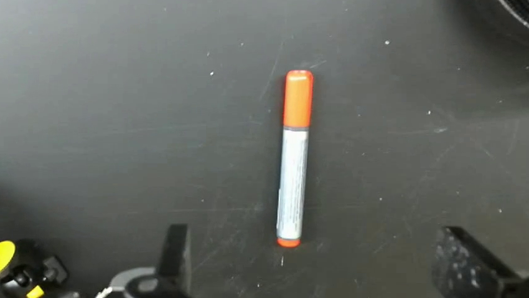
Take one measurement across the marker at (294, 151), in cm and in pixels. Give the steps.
Actual span ≈ 13.1 cm
Opposite edges: (288, 247), (300, 70)
Span in the image = √((300 − 288)² + (247 − 70)²) = 177 px
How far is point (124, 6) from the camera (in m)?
0.30
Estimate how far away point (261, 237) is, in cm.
36.3
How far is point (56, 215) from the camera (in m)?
0.36
